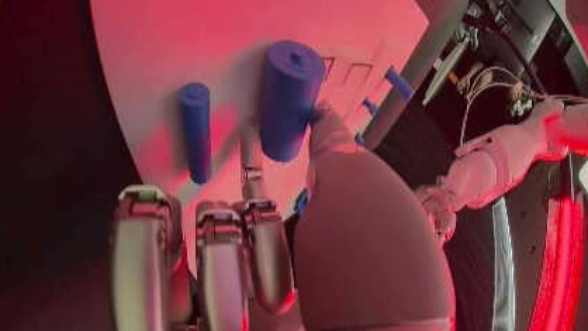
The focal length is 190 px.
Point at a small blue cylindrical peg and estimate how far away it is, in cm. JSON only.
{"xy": [193, 97], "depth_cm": 7.5}
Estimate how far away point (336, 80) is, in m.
0.138
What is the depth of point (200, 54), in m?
0.073
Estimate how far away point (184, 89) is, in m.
0.076
